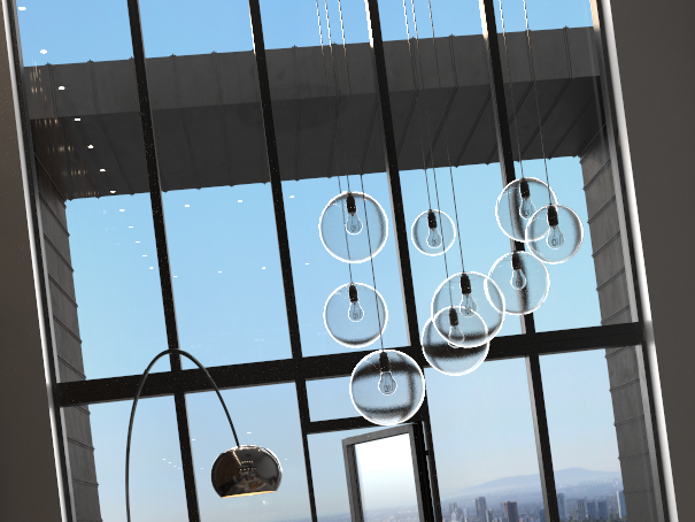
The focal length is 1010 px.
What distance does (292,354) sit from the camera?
284 inches

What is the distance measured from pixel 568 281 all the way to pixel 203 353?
8.99 ft

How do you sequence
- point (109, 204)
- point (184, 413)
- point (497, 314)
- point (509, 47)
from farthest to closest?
1. point (509, 47)
2. point (109, 204)
3. point (184, 413)
4. point (497, 314)

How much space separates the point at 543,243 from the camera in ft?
10.8

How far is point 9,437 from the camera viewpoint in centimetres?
677

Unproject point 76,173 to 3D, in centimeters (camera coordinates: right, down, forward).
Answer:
(-192, -59, 756)

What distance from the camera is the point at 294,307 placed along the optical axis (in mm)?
7303

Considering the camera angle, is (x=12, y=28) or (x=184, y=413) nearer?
(x=184, y=413)

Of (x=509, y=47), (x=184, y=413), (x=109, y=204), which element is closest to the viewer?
(x=184, y=413)

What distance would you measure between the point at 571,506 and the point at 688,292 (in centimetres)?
177

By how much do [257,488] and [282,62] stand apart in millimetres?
4286

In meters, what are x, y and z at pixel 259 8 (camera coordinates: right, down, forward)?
(-0.63, -1.76, 7.85)

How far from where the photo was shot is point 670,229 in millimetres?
7475

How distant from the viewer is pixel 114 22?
7.86m

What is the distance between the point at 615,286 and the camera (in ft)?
25.0

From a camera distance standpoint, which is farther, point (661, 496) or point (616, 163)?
point (616, 163)

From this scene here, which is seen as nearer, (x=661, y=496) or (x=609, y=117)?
(x=661, y=496)

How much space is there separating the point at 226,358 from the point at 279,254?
83cm

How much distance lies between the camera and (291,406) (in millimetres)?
7224

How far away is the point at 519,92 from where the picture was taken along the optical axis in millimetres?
7950

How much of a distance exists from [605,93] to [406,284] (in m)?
2.13

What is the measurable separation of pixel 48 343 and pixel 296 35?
9.46 ft

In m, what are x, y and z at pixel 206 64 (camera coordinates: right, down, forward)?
(-1.01, -1.37, 7.83)
